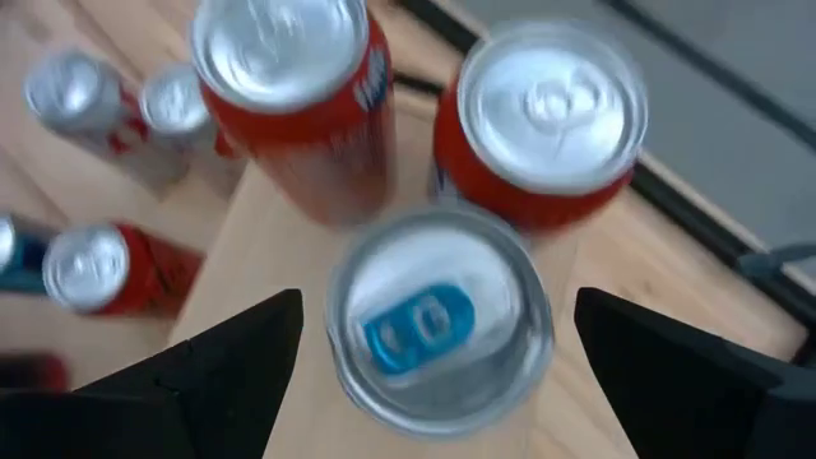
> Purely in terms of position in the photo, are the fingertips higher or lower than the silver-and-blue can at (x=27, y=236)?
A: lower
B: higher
A
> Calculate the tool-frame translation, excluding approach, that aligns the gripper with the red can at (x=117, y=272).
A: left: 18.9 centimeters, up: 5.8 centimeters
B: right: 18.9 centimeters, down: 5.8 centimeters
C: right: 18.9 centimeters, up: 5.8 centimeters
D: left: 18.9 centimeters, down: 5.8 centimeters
D
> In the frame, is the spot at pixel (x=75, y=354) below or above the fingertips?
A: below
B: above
A
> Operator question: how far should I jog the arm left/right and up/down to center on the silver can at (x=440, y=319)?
Left: 0.0 centimeters, down: 0.8 centimeters.
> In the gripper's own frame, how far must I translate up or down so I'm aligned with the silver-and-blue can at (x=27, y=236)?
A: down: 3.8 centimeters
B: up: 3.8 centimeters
A
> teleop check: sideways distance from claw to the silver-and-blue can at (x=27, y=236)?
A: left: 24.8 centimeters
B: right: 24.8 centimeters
A
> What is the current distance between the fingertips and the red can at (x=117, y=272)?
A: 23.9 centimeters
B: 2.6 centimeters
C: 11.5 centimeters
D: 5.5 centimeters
A
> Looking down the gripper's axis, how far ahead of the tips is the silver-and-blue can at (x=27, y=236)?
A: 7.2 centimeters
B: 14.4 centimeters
B
